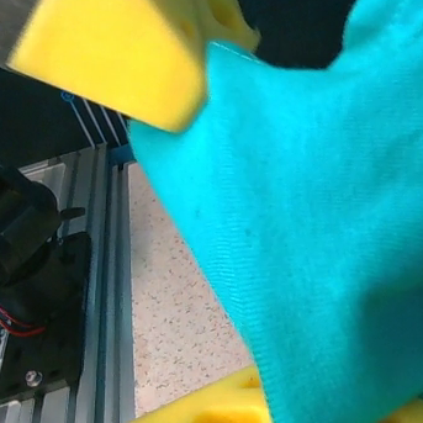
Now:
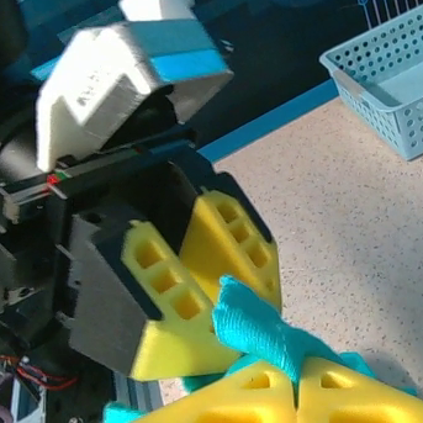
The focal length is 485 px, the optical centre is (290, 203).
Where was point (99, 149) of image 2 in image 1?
hidden
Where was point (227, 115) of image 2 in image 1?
hidden
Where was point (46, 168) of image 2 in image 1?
hidden
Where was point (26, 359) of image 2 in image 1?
out of view
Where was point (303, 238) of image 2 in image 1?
hidden
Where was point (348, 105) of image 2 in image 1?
hidden
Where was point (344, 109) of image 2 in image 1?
hidden
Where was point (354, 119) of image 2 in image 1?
hidden
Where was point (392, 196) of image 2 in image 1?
hidden
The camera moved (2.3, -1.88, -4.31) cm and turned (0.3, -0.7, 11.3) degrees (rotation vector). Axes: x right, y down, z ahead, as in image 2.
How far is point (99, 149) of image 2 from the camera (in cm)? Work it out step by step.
Match in image 1: hidden, so can't triangulate
Estimated depth: about 19.6 cm
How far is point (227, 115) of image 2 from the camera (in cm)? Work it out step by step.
Match in image 1: hidden, so can't triangulate
Estimated depth: about 78.9 cm
